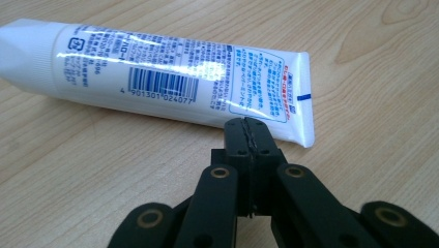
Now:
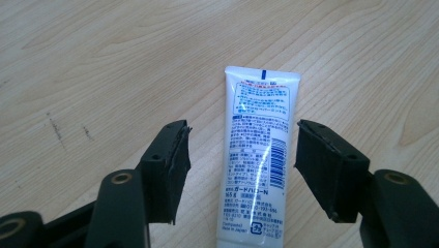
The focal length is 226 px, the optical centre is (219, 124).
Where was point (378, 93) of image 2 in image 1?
[318, 13]
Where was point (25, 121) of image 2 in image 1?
out of view
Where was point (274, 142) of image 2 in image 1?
moved
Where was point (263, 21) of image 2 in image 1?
out of view
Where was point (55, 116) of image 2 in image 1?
out of view
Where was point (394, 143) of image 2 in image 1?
[331, 60]
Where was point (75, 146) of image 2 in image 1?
out of view
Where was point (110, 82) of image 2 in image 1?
out of view
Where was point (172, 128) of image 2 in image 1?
on the gripper
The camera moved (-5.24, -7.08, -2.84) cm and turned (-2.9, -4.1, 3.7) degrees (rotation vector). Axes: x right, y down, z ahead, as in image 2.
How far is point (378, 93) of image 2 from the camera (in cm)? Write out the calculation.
Match in image 1: (318, 13)
Lens distortion: small
Corrected for the turn = (318, 13) rotated by (2.9, 4.1, -3.7) degrees = (333, -13)
Disparity in y = -13 − 93 = -106 px
Pixels from centre = -13 − 124 = -137 px
Depth = (focal length × move down − pixels from centre × move ahead) / disparity = (226 × (-7.08) − (-137) × (-2.84)) / (-106) = (-1600.08 − 389.08) / (-106) = -1989.16 / (-106) = 18.8 cm
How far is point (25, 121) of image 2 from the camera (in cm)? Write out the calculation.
Match in image 1: out of view, so can't triangulate
Estimated depth ≈ 19.4 cm
